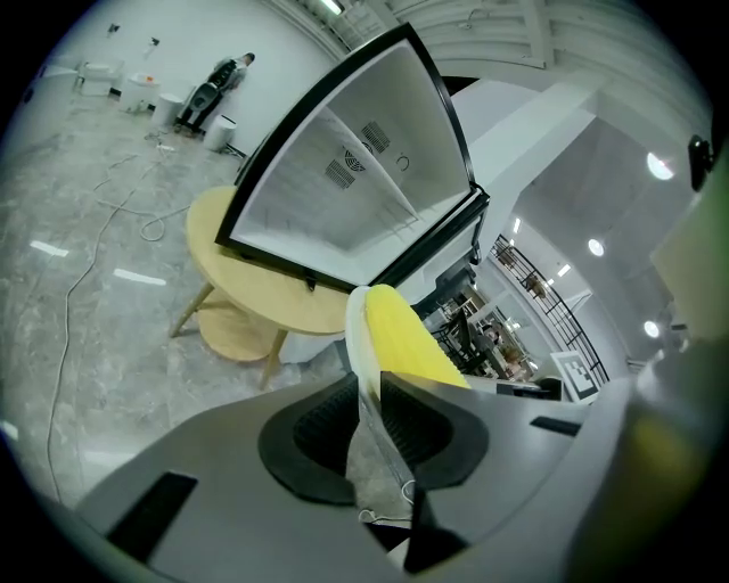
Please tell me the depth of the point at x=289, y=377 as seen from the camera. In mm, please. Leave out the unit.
902

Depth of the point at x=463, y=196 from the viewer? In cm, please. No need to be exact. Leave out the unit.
40

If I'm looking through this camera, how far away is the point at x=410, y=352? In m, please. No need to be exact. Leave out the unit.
0.12

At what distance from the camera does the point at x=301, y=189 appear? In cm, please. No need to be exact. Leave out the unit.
42

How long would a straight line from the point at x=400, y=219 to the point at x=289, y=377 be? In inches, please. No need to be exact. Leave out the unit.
39

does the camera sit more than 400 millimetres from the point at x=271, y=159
No

